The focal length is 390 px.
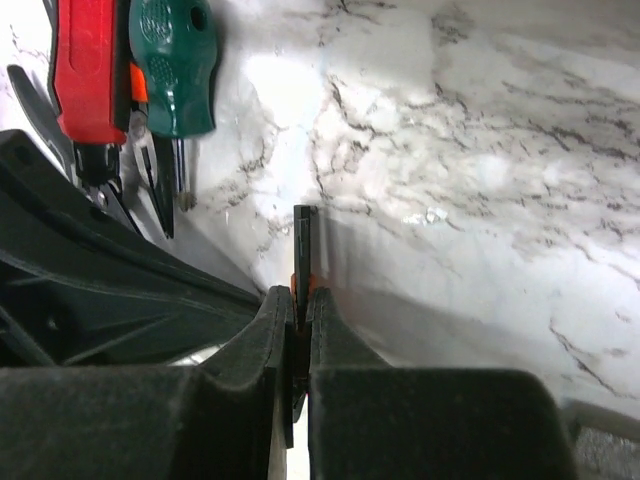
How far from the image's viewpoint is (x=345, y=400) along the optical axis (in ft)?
0.10

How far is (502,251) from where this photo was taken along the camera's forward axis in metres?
0.12

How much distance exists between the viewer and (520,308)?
0.410 feet

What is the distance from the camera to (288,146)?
0.534 ft

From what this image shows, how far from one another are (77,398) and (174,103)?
15.5 centimetres

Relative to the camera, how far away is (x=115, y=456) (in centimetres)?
2.9

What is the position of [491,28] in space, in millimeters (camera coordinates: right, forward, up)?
(49, 114, 62)

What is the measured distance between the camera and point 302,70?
0.498ft

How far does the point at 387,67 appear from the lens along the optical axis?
13.3 centimetres

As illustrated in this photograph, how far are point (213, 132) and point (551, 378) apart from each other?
0.552ft

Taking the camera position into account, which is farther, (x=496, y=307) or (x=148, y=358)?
(x=148, y=358)

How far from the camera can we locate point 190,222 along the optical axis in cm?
20.8

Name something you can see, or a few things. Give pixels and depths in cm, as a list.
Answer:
- hex keys [304, 240]: 15.2 cm
- green screwdriver [170, 60]: 15.4 cm

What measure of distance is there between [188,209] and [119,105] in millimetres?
57

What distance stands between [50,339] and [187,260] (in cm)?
7.9

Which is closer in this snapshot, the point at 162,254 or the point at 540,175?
the point at 540,175

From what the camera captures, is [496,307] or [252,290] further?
[252,290]

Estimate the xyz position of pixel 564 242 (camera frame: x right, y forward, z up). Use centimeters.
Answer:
(7.1, 11.4, 0.0)
